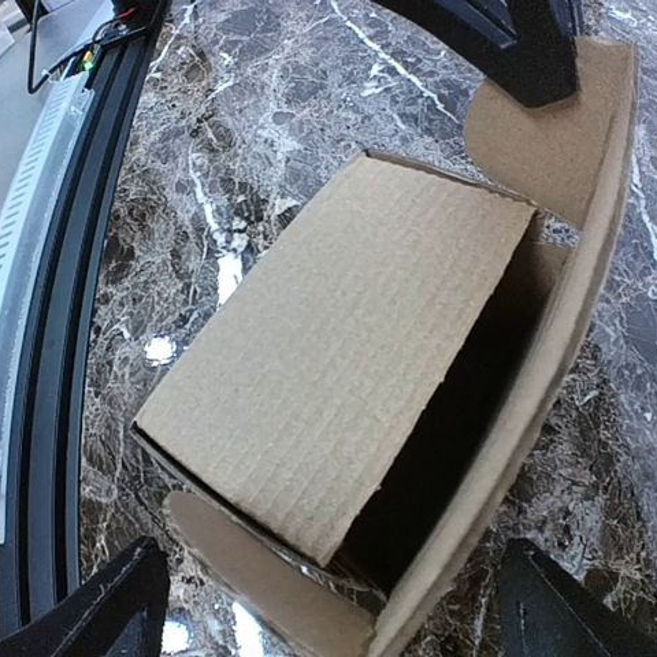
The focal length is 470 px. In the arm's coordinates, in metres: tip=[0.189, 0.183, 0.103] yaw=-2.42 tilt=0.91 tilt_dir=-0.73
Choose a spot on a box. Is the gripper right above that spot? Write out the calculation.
Box: at (348, 418)
Going straight down, the gripper lands at: (335, 567)
Offset right in the picture ~ 0.005 m
Offset up in the picture ~ 0.032 m
Picture right, in the arm's axes = (cos(yaw), sin(yaw)) = (cos(-2.42), sin(-2.42)) = (-0.751, -0.661)
Picture up, in the arm's axes = (-sin(yaw), cos(yaw)) = (0.661, -0.751)
Move = offset right * picture right + offset up * picture up = 0.005 * (-0.751, -0.661) + 0.032 * (0.661, -0.751) = (0.017, -0.027) m
New position = tip + move = (0.189, 0.183) + (0.017, -0.027) = (0.206, 0.156) m
Length of the move = sqrt(0.017**2 + (-0.027)**2) = 0.032 m
Lined up (within 0.02 m)? 0.032 >= 0.02, so no
